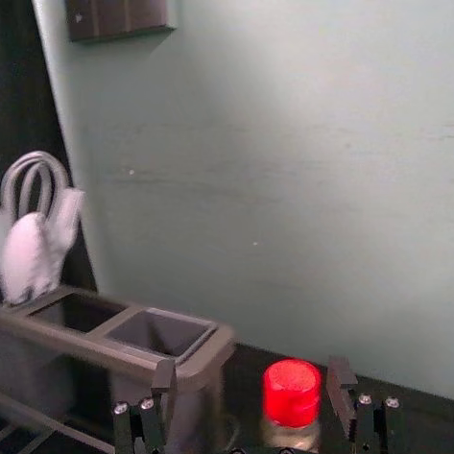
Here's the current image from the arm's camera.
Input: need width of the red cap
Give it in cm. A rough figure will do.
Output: 3 cm
